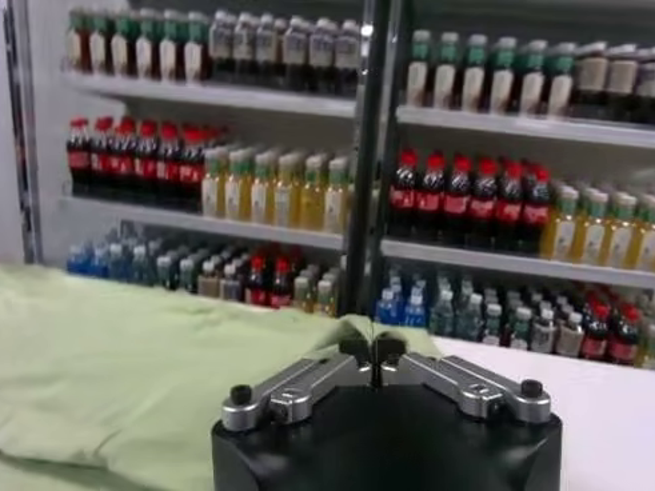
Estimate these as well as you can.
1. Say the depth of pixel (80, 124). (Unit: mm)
That's 1387 mm.
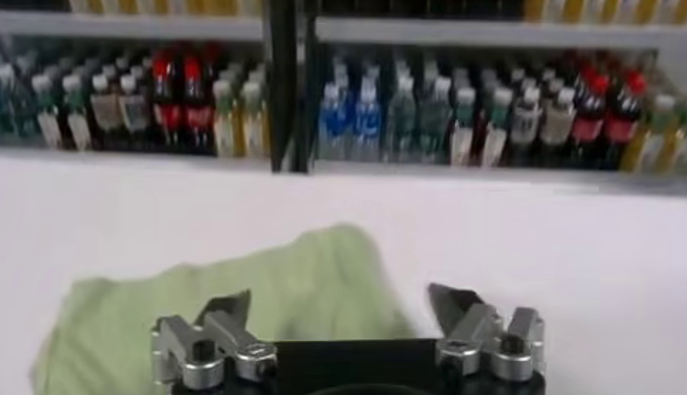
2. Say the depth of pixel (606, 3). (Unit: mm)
That's 941 mm.
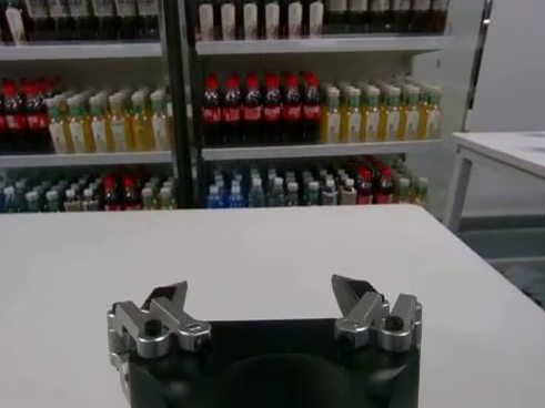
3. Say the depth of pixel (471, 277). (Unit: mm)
That's 468 mm.
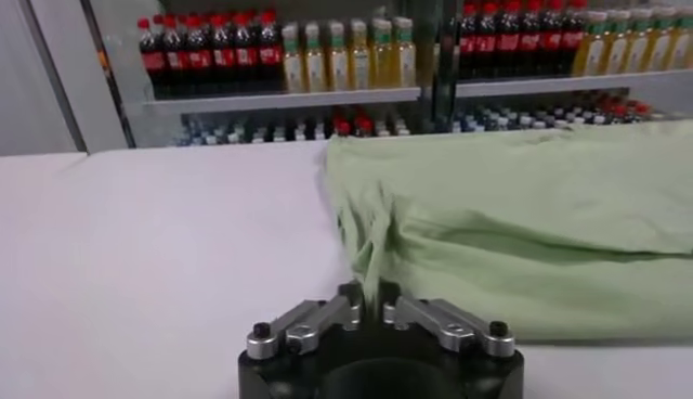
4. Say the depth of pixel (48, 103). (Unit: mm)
That's 1710 mm.
